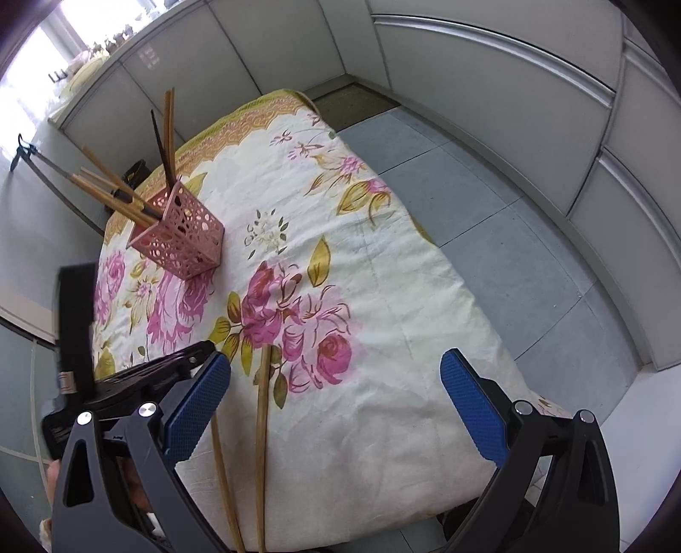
<question>which is deeper the point at (370,170) or the point at (449,487)</question>
<answer>The point at (370,170).</answer>
<question>Tell me the distance between the point at (185,300) and the point at (449,88). I need it in centimeters. A rough figure will do.</question>
<answer>75 centimetres.</answer>
<question>Need to know if the point at (475,295) is further from the camera than the point at (350,114). (Y/N)</question>
<answer>N.</answer>
<question>The point at (475,295) from the point at (350,114), distance? I need it in centimeters. A rough figure will do.</question>
<answer>85 centimetres.</answer>
<question>Who's farther from the camera here, the point at (449,88) or the point at (185,300)?</question>
<answer>The point at (449,88).</answer>
<question>Tell me the distance between the camera and the point at (400,70). I need it in centimeters. A rough figure will do.</question>
<answer>63 centimetres.</answer>
<question>Distance of the point at (400,70) relative to the point at (370,170)? I need it in centimeters. A rough figure will do.</question>
<answer>67 centimetres.</answer>
